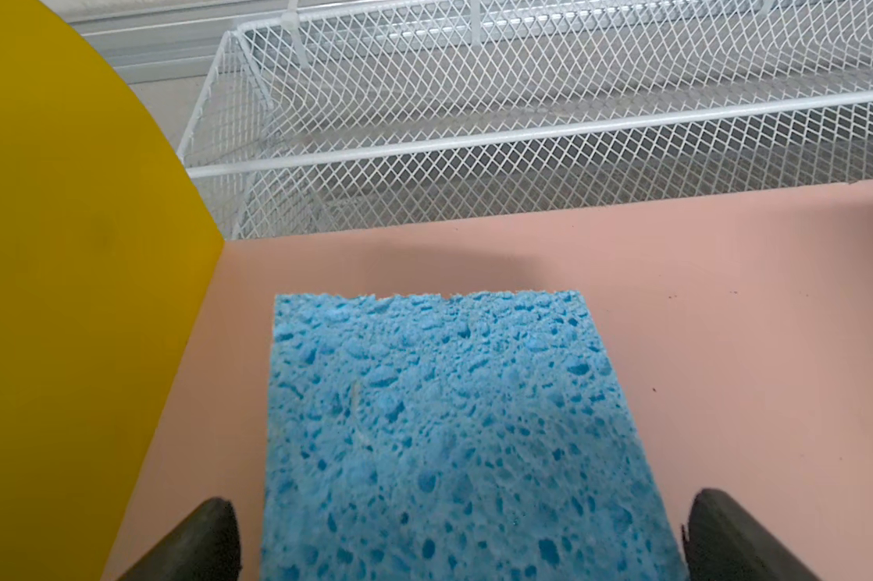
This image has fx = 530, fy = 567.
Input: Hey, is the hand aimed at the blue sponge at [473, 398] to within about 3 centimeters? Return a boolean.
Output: True
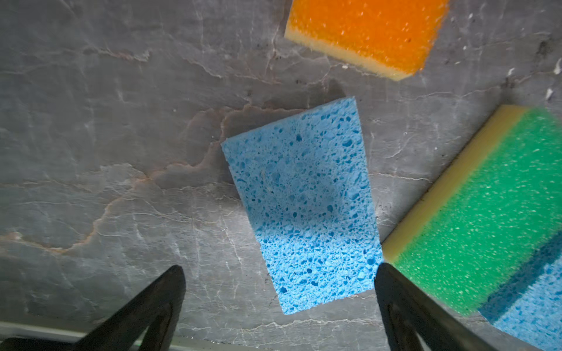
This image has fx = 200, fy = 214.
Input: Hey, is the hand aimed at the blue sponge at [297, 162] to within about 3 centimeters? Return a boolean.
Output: False
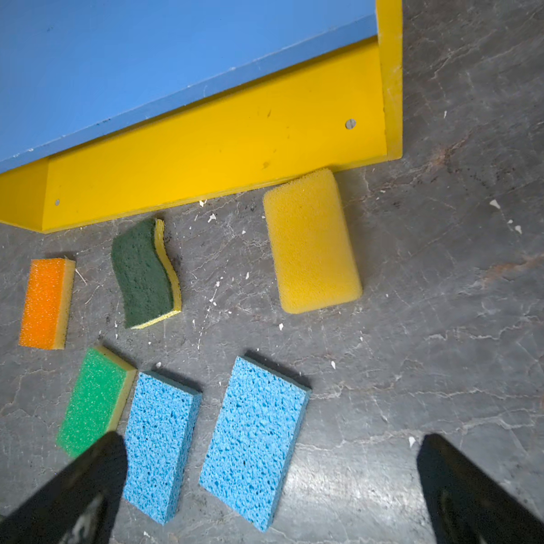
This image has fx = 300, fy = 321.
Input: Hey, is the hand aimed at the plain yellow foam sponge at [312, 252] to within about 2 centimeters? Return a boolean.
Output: False
